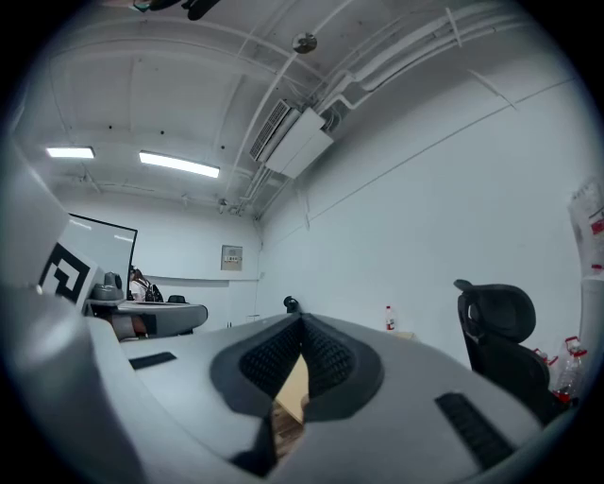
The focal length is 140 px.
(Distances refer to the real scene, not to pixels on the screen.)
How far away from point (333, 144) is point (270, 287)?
9.149 feet

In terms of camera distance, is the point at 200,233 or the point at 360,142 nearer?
the point at 360,142

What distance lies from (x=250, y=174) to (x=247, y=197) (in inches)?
20.13

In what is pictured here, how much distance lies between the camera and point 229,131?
5.726 feet

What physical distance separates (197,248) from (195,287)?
0.821 m

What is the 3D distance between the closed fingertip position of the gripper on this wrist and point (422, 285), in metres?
1.212

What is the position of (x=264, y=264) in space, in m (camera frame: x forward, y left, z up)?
(3.131, 0.887, -0.464)

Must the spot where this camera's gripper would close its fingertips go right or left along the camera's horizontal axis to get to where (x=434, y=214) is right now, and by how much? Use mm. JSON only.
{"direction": "right", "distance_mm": 1003}

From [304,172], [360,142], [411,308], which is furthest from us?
[304,172]

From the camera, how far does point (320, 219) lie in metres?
1.884

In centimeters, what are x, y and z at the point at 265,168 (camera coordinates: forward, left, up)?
(223.9, 65.9, 128.3)

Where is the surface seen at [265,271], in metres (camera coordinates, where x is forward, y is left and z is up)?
(3.057, 0.848, -0.622)

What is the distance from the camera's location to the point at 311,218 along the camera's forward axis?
2.028 metres

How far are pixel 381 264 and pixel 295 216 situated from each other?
5.185 feet

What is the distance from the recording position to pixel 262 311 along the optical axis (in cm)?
291.3

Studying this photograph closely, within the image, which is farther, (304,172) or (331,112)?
(304,172)

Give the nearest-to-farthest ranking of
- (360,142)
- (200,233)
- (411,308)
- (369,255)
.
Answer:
(411,308), (369,255), (360,142), (200,233)

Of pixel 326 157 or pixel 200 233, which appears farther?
pixel 200 233

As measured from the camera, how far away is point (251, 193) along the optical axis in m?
2.705

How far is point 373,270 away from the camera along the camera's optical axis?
1.228 metres

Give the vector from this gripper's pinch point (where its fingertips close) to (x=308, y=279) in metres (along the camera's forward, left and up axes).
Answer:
(1.826, -0.063, -0.440)

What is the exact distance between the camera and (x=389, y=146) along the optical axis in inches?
46.22

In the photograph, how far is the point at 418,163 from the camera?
3.114 feet

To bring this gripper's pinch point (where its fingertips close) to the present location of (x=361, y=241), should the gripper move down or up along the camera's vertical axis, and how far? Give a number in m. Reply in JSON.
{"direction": "up", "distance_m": 0.074}

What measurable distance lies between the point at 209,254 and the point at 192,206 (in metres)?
1.199

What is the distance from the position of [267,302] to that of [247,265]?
3.174 ft

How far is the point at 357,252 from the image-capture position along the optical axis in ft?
4.562
